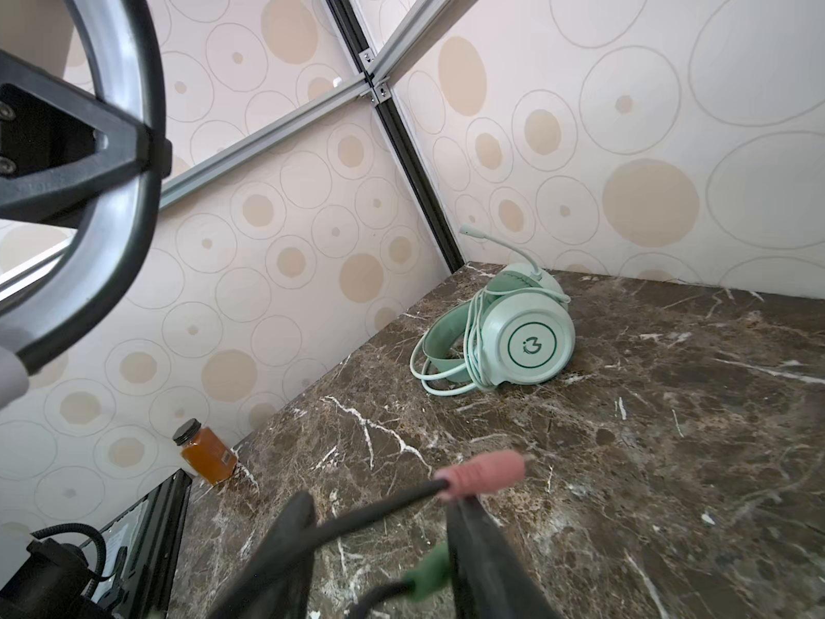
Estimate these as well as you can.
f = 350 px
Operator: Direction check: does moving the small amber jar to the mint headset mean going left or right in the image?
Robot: right
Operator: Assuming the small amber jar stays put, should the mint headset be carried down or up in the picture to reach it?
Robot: down
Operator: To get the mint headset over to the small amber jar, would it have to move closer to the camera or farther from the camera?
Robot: farther
